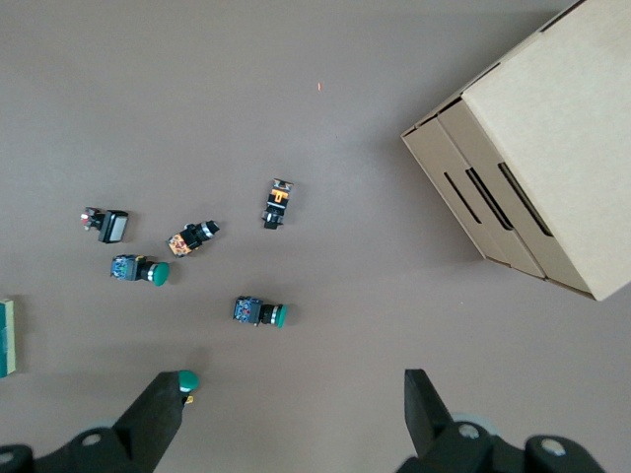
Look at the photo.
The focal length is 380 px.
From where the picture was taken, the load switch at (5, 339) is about 61 cm away.
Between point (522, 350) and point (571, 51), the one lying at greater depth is point (522, 350).
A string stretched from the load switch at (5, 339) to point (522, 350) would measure 85 cm.
